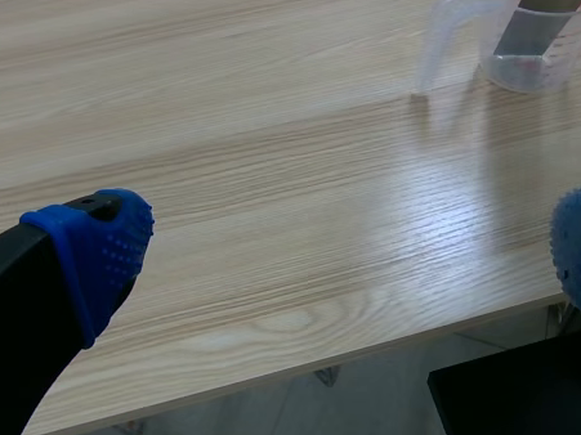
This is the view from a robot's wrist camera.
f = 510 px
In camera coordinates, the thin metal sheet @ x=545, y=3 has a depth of 34.0 cm.
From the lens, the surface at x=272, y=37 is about 49.1 cm away.
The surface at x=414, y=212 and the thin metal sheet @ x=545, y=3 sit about 17.5 cm from each other.
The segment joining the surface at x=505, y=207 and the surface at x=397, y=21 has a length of 23.5 cm.
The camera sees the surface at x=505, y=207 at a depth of 35.1 cm.
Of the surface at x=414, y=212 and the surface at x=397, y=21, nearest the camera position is the surface at x=414, y=212.
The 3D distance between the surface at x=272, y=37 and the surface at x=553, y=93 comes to 26.2 cm.
